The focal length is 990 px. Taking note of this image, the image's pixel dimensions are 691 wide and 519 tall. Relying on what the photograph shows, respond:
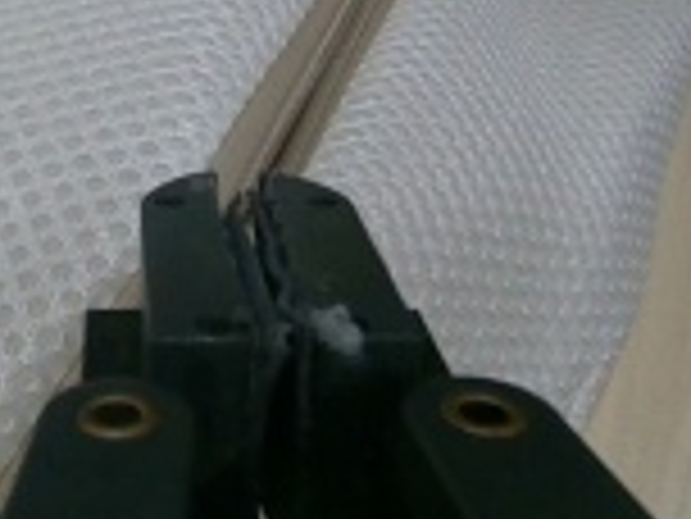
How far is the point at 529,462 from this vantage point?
70 millimetres

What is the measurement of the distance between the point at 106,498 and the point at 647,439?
0.452ft

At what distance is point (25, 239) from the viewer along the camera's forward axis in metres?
0.16

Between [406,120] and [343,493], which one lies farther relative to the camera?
[406,120]

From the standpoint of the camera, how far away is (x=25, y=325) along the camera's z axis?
151 mm

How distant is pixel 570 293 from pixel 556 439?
0.12 m

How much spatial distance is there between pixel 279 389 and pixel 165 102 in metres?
0.11

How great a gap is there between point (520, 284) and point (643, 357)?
0.99 inches

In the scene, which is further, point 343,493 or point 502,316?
point 502,316

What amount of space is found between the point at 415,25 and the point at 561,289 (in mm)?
61

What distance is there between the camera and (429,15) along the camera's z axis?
0.687 feet

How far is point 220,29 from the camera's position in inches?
7.66

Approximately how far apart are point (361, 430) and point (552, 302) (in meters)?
0.12

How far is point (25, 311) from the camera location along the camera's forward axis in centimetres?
15.1

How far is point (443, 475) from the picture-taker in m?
0.07

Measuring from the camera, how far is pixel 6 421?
0.14 m

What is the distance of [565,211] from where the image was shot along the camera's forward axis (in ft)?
0.65

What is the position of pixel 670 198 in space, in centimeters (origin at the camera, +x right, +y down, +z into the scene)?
(6.3, -1.3, 21.3)

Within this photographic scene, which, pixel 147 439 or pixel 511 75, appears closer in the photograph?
pixel 147 439

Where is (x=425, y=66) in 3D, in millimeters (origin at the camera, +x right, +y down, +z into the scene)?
(15, -39, 202)

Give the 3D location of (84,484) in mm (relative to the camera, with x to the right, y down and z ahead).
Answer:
(-17, 15, 64)
